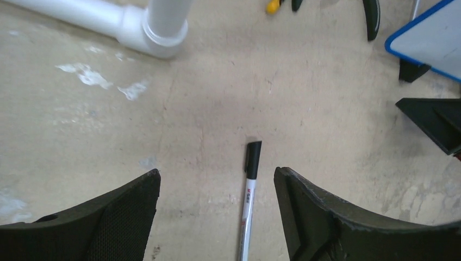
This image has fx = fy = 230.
Q1. How much left-right adjustment before the fingers are lined up with the whiteboard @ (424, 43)?
A: right by 9.3 inches
B: left by 9.3 inches
A1. A

Q2. Along the direction of approach, how far does the black marker cap lie ahead of the tips?
A: 5.2 inches
B: 2.9 inches
A2. B

Q3. Tool tip moves 20 inches along its heading. Still short of the whiteboard afterwards?
A: Yes
B: No
A3. B

Q4. quick check: the black marker cap left or right of the tool tip
A: left
B: right
A4. B

